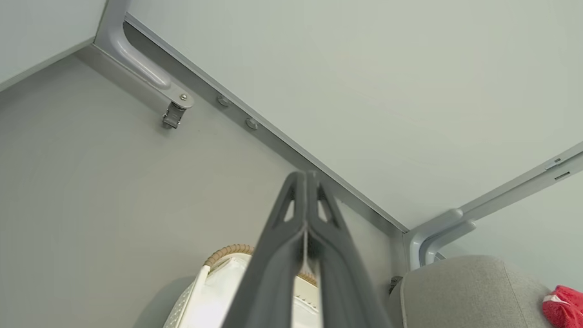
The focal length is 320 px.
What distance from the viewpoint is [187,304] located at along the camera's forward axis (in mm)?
358

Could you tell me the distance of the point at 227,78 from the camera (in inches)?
31.60

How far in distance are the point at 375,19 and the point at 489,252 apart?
0.819 m

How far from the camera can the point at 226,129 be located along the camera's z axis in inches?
34.07

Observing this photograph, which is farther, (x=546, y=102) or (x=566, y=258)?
(x=566, y=258)

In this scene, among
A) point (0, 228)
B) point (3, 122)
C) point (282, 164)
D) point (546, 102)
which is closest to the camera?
point (0, 228)

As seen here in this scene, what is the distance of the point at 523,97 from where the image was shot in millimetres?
694

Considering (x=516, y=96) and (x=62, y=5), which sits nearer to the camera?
(x=62, y=5)

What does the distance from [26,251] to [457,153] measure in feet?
2.969

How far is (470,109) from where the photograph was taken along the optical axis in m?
0.734

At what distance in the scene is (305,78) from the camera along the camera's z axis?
0.766m

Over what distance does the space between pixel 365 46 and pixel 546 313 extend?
24.78 inches

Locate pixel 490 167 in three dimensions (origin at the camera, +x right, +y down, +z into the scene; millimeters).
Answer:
(524, 9, 809)

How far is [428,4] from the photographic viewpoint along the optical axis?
24.73 inches

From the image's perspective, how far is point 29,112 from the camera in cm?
56.5

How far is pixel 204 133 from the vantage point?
807 millimetres

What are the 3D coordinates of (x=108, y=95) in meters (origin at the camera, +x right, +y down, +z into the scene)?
(-0.398, -0.150, 0.695)

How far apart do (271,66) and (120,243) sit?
1.640 ft

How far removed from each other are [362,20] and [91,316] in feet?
2.362

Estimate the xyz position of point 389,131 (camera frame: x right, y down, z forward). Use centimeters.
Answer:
(25.2, -8.3, 80.3)

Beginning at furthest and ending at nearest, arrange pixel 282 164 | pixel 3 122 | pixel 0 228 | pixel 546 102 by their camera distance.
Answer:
pixel 282 164, pixel 546 102, pixel 3 122, pixel 0 228

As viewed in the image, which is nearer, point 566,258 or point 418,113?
point 418,113

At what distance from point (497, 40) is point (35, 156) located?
0.896 meters
